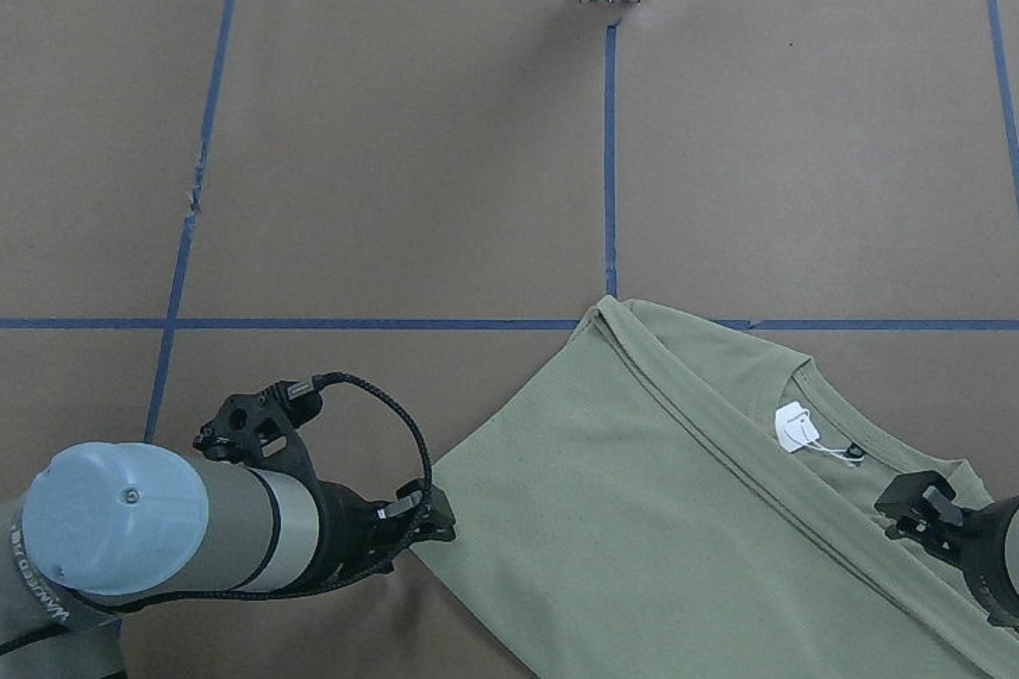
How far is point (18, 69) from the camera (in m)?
0.989
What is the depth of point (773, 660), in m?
0.785
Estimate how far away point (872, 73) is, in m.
1.007
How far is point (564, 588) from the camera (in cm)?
79.6
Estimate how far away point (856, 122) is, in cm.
98.1
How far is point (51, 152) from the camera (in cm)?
95.8
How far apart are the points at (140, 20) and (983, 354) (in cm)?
92.0
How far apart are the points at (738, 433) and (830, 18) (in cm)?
48.8
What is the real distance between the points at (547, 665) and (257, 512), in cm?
30.1
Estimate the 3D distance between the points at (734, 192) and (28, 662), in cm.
70.0
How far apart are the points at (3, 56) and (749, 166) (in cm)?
76.6
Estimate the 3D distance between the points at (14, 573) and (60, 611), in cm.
3.0
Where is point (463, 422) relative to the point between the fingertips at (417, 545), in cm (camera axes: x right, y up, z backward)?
2.5, 10.1, -7.1
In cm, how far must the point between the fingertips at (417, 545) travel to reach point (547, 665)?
14.3
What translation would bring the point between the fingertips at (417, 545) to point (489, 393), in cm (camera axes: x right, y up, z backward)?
4.7, 12.8, -8.2
